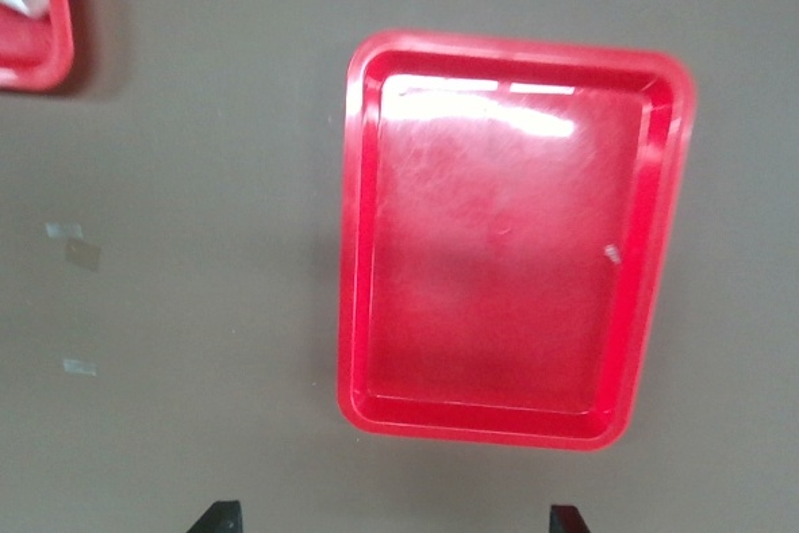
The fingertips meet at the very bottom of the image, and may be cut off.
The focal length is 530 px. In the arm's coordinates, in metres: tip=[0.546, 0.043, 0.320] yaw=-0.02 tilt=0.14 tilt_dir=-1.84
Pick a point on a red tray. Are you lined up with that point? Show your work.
Red tray: at (515, 165)
Spot straight below the gripper: (432, 303)
Offset right in the picture ≈ 0.071 m
Offset up in the picture ≈ 0.118 m
Picture right, in the arm's axes = (cos(yaw), sin(yaw)) = (cos(-0.02), sin(-0.02)) = (1.000, -0.020)
Picture up, in the arm's axes = (-sin(yaw), cos(yaw)) = (0.020, 1.000)
Move = offset right * picture right + offset up * picture up = 0.071 * (1.000, -0.020) + 0.118 * (0.020, 1.000) = (0.073, 0.117) m
New position = tip + move = (0.546, 0.043) + (0.073, 0.117) = (0.619, 0.160) m
Distance to move = sqrt(0.073^2 + 0.117^2) = 0.138 m
Lined up (within 0.02 m)? 0.138 >= 0.02, so no
